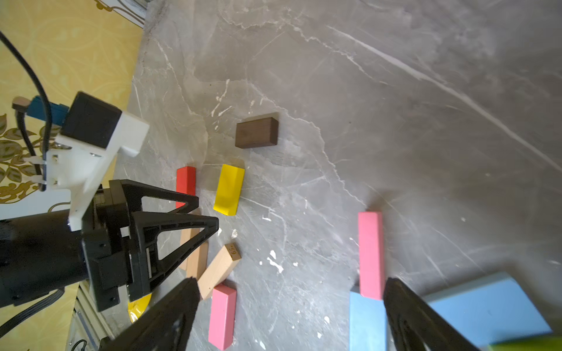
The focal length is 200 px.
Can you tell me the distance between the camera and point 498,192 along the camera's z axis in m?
0.141

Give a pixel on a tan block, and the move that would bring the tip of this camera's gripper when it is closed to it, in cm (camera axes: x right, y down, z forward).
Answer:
(219, 270), offset (-8.6, 6.1, 15.6)

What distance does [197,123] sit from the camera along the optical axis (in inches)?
13.18

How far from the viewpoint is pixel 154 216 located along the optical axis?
0.505 feet

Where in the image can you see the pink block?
[369,254]

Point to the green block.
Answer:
[529,347]

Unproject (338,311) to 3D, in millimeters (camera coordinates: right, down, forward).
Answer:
(48, 118, 186)

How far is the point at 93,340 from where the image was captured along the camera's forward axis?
42.7 centimetres

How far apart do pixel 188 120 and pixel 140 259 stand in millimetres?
266

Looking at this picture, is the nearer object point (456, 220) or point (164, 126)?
point (456, 220)

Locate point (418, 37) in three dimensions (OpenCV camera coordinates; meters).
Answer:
(0.119, -0.117, 0.179)

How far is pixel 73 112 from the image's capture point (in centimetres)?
13.2

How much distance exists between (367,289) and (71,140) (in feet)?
0.754

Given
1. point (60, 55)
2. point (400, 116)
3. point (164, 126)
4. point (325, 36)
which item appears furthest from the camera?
point (60, 55)

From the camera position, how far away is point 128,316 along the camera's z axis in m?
0.379

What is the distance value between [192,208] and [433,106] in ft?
0.882

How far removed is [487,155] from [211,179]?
0.305 m

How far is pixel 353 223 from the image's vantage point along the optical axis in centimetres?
18.8

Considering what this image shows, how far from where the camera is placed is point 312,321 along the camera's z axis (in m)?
0.197

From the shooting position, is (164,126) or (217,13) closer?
(217,13)
